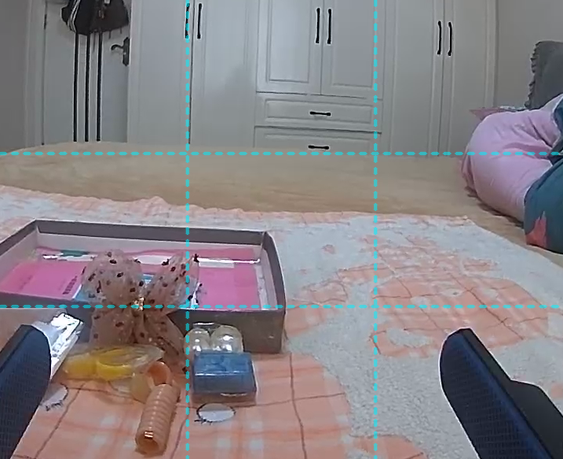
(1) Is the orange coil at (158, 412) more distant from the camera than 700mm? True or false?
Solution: False
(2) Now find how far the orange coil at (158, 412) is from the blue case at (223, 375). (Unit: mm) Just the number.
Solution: 56
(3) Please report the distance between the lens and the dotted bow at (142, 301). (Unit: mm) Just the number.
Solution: 356
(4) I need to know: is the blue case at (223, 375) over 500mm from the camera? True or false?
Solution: False
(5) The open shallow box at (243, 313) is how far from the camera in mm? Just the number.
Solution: 383
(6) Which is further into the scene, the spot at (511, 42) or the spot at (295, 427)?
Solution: spot at (511, 42)
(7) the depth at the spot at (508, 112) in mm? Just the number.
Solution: 1040
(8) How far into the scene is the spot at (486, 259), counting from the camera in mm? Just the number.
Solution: 646
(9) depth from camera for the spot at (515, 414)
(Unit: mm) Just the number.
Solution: 79
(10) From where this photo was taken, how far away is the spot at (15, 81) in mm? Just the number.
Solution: 3087
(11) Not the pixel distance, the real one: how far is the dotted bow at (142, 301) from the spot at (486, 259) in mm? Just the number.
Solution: 494
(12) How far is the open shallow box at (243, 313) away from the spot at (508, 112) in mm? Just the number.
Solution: 939
